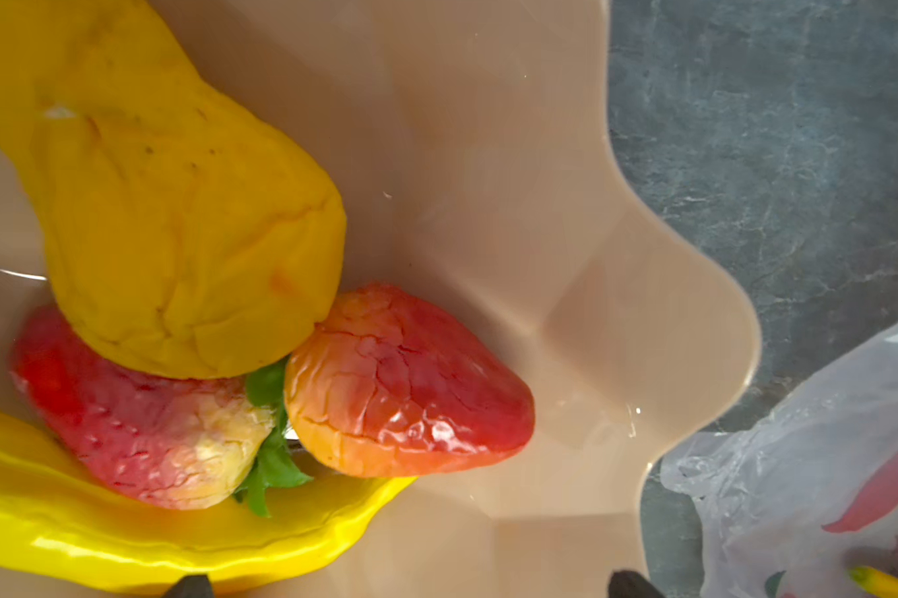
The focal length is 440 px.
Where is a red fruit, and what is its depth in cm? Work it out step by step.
Pixel: (404, 399)
Edges: (348, 474), (465, 328)
Size in pixels = √((465 - 348)² + (474 - 328)²) = 187 px
True size ≈ 5.1 cm
Distance from the camera = focal length × true size / size in pixels = 440 × 5.1 / 187 = 12.0 cm
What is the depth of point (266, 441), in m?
0.136
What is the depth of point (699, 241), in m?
0.172
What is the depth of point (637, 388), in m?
0.128
